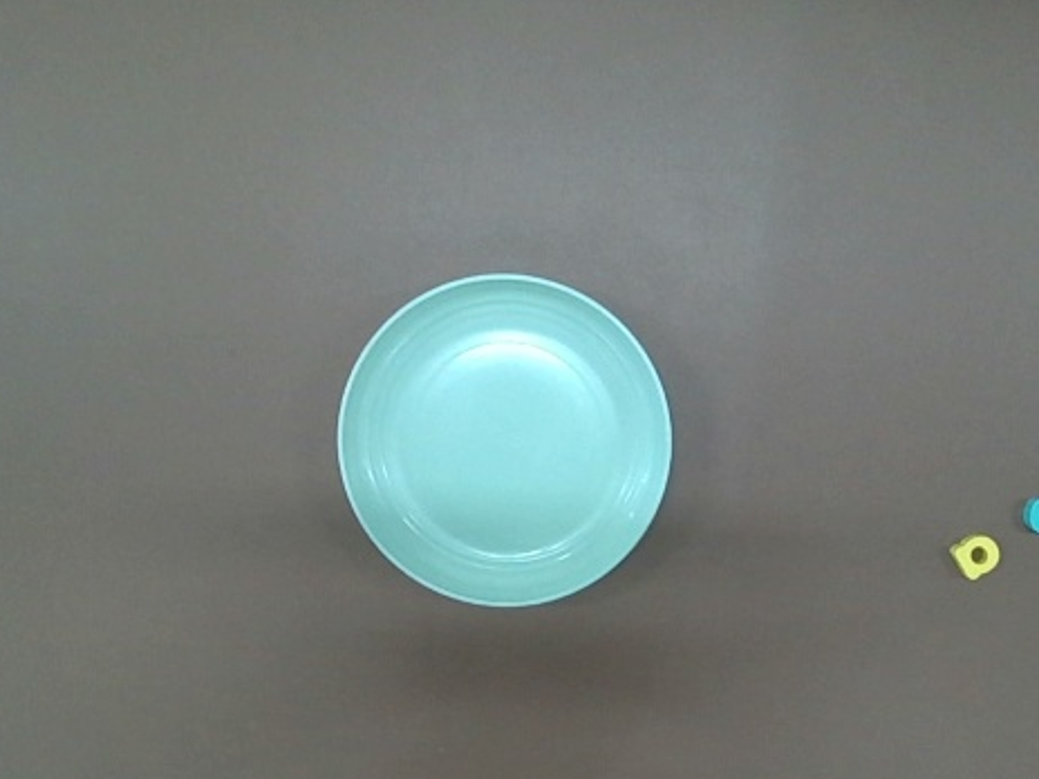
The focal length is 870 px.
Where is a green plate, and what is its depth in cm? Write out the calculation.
Location: (502, 442)
Edges: (337, 442), (670, 442)
Size in pixels = 670 - 337 = 333 px
True size: about 19.7 cm
Distance from the camera = focal length * true size / size in pixels = 870 * 19.7 / 333 = 51.5 cm
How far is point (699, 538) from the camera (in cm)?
54.7
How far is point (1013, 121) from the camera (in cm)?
50.2
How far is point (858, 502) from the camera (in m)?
0.54
